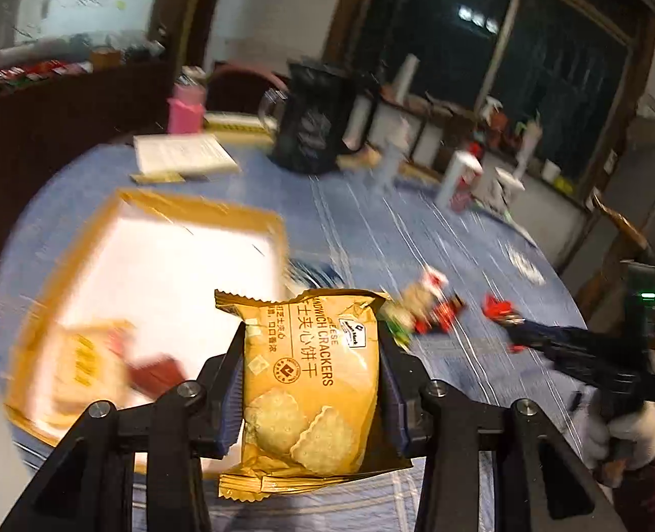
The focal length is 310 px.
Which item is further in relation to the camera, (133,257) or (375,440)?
(133,257)

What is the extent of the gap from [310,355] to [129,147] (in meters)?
0.719

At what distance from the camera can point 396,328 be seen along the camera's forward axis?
1.099 feet

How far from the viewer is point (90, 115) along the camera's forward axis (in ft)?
3.182

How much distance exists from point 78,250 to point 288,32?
6.003ft

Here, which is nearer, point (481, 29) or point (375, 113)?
point (375, 113)

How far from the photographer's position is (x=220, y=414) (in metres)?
0.071

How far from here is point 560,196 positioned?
1464 millimetres

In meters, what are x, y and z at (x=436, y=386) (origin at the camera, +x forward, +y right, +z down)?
(0.080, 0.031, 0.034)

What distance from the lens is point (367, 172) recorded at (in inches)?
29.16

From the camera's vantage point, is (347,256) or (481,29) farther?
(481,29)

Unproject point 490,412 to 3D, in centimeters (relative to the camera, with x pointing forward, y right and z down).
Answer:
(7.3, 4.6, 4.2)

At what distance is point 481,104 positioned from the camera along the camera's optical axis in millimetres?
1441

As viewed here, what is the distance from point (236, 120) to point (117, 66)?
2.790ft

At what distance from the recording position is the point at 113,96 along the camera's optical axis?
41.02 inches

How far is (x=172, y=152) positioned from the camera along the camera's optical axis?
526 millimetres

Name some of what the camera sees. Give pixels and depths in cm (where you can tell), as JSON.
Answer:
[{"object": "pink box", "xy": [186, 111], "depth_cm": 60.9}, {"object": "dark wooden cabinet", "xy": [48, 119]}, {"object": "black jug", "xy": [313, 124], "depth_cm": 56.8}, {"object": "dark red snack", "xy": [158, 372], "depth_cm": 20.5}, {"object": "yellow-rimmed tray", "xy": [145, 210], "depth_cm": 35.7}]

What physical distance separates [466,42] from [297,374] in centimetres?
193.9
